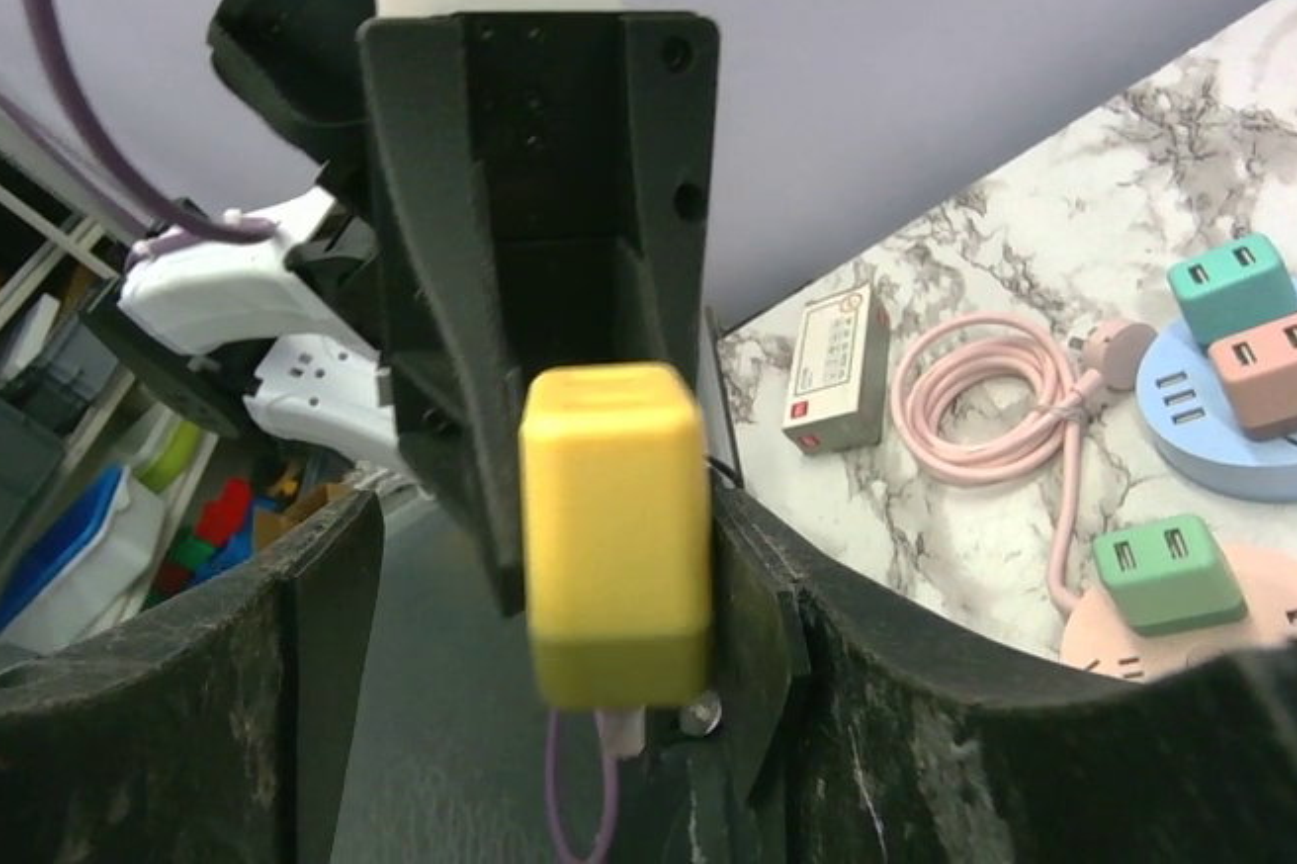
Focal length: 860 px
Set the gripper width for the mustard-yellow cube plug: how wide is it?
28 millimeters.
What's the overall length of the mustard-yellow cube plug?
55 millimeters.
